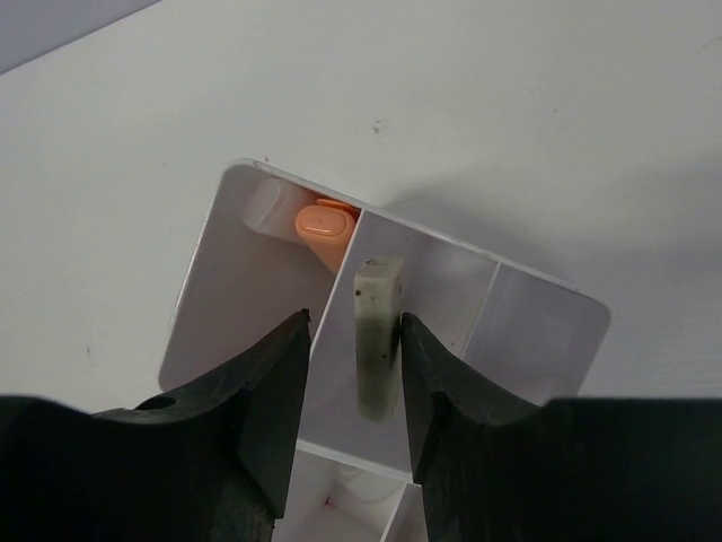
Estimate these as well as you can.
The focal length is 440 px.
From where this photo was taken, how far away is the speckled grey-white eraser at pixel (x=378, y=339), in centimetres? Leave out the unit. 13.1
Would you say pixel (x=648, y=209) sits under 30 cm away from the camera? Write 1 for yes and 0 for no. 1
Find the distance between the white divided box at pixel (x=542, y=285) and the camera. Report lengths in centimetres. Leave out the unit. 17.1
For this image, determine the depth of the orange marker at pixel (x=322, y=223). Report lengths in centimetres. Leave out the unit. 16.5
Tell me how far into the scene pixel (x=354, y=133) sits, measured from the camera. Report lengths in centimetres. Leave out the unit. 28.6
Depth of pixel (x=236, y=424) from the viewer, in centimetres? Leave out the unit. 7.2
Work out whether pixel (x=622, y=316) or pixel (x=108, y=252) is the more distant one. pixel (x=108, y=252)
